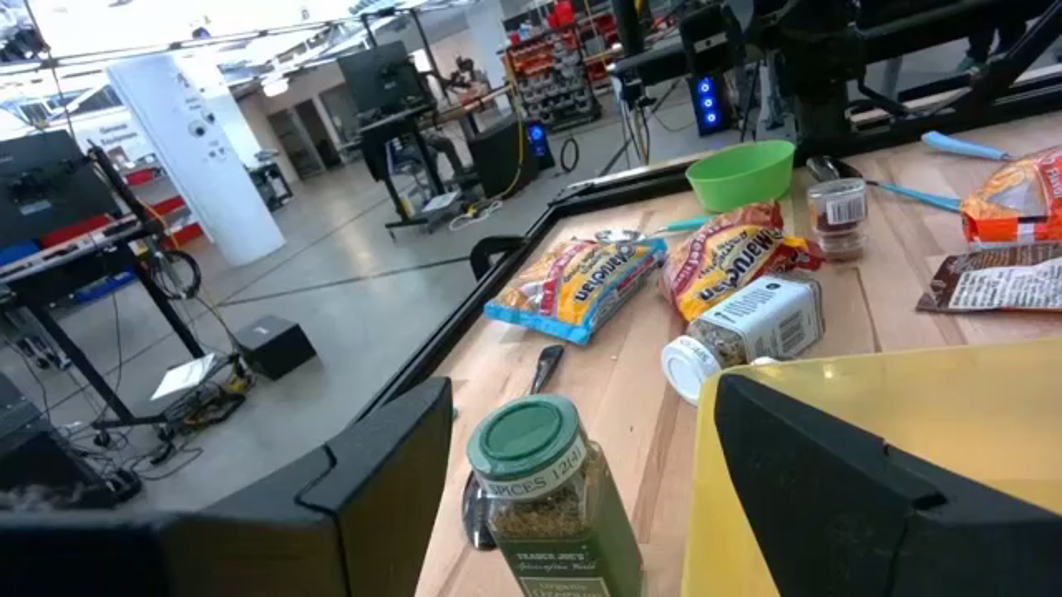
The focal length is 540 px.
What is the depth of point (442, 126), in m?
5.055
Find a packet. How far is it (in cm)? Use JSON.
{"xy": [561, 297], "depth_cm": 47.0}
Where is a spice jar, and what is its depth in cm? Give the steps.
Location: (765, 324)
Endpoints: (671, 384), (819, 289)
Span in pixels = sqrt((819 - 671)**2 + (384 - 289)**2) = 176 px
True span ~ 11.3 cm
Distance from the camera = focal length * true span / span in pixels = 540 * 11.3 / 176 = 34.7 cm
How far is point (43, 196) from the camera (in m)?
2.619
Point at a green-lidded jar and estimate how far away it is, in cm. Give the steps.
Location: (558, 523)
Endpoints: (492, 530), (615, 483)
Span in pixels = sqrt((615 - 492)**2 + (530 - 483)**2) = 132 px
True span ~ 5.2 cm
Distance from the camera = focal length * true span / span in pixels = 540 * 5.2 / 132 = 21.3 cm
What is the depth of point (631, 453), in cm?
32.7
